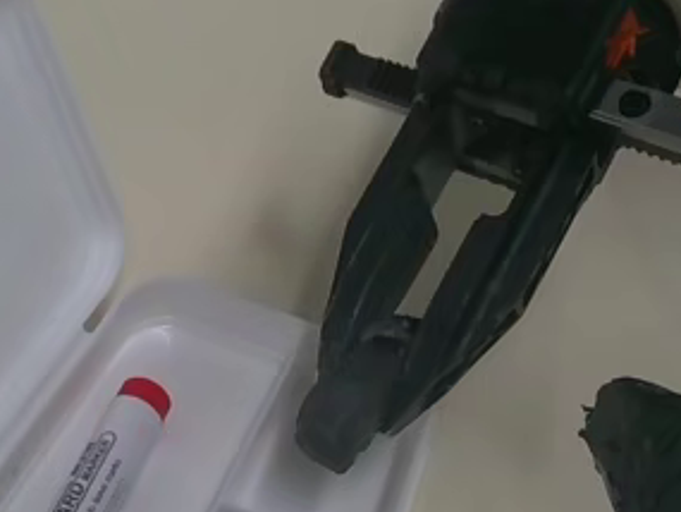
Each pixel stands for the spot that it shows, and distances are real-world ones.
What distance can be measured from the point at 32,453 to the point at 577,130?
5.56 inches

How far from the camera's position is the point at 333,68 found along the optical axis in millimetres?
244

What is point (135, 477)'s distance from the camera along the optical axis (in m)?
0.22

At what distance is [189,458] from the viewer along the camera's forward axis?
0.737 feet

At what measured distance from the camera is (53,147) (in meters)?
0.23

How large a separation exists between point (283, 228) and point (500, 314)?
0.377ft

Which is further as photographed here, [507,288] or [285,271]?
[285,271]

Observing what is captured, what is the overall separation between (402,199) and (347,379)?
41mm

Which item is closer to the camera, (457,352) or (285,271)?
(457,352)

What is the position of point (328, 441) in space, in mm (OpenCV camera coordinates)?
(-3, 40, 203)

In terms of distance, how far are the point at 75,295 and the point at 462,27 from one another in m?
0.11

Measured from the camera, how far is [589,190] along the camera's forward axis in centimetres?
21.2

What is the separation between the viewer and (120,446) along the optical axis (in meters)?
0.22

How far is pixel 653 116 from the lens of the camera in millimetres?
195

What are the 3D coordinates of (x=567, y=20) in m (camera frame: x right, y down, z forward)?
(0.044, -0.046, 0.200)

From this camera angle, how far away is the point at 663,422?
0.298 ft

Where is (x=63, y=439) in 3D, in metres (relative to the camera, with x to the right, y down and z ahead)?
(-0.068, 0.045, 0.222)

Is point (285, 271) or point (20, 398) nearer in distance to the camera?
point (20, 398)

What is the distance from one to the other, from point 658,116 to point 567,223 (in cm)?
2.7

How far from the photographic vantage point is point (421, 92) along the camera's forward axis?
0.22 meters

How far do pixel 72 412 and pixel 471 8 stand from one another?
132 millimetres
